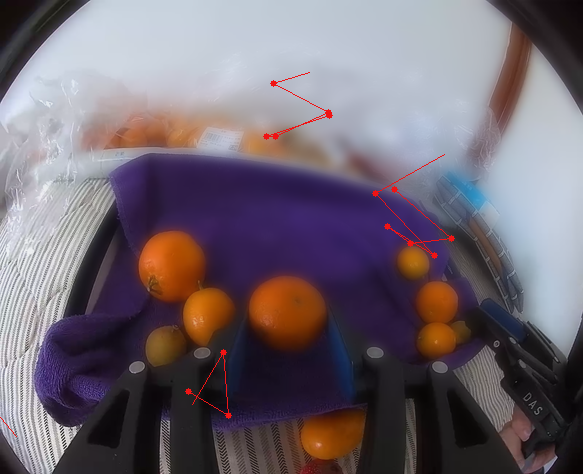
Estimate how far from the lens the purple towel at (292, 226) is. Somewhere near 205 mm.
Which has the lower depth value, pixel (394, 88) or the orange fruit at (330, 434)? The orange fruit at (330, 434), by the look of it.
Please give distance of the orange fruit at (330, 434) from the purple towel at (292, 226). Approximately 168 mm.
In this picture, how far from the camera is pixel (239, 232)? About 183 mm.
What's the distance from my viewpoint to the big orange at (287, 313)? 101 mm.
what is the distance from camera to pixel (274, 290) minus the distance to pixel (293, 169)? About -112 mm.
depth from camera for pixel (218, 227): The depth is 179 mm.
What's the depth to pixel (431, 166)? Maybe 263 mm.
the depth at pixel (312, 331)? It's roughly 103 mm from the lens.
